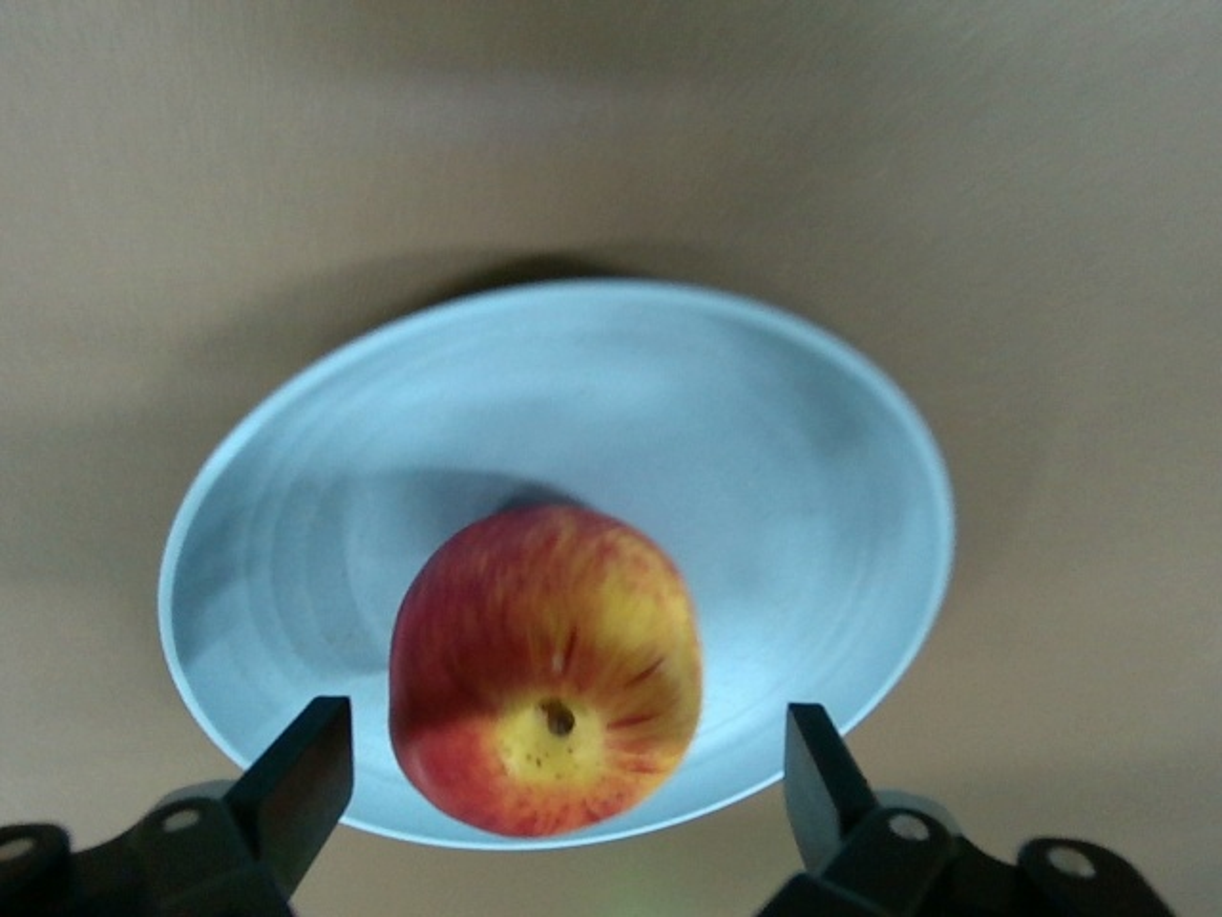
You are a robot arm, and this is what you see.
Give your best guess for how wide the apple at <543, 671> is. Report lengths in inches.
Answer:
2.6 inches
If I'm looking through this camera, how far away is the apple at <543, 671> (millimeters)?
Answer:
143 millimeters
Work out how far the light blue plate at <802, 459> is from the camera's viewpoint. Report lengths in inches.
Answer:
7.5 inches
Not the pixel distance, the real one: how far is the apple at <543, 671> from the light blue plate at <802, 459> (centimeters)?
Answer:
8.8 centimeters
